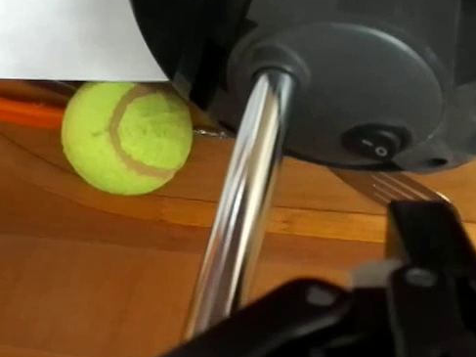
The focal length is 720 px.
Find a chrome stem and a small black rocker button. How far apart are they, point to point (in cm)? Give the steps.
Chrome stem: at (241, 206), depth ≈ 18.4 cm
Small black rocker button: at (376, 142), depth ≈ 22.8 cm
Gap across the image ≈ 4.4 cm
Depth gap = 22.8 - 18.4 = 4.4 cm
Total distance = sqrt(gap across the image^2 + depth gap^2) = sqrt(4.4^2 + 4.4^2) = 6.2 cm
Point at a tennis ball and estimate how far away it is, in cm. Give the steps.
Pixel: (128, 136)
Opposite edges: (59, 129), (191, 148)
Size in the image = sqrt((191 - 59)^2 + (148 - 129)^2) = 133 px
True size ≈ 6.3 cm
Depth = focal length * true size / size in the image = 720 * 6.3 / 133 = 34.1 cm
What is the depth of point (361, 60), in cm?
20.4
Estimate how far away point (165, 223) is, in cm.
46.5
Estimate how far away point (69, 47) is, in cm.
32.9
